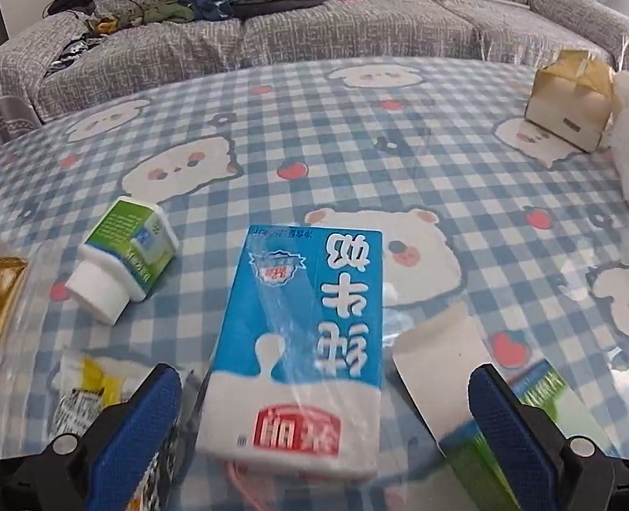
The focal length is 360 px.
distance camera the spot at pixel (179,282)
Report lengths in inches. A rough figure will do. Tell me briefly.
Approximately 8 inches.

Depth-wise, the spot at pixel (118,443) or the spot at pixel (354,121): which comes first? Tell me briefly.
It looks like the spot at pixel (118,443) is nearer.

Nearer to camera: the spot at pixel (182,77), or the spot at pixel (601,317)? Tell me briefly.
Closer: the spot at pixel (601,317)

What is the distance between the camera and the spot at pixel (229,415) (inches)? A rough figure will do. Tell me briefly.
5 inches from the camera.

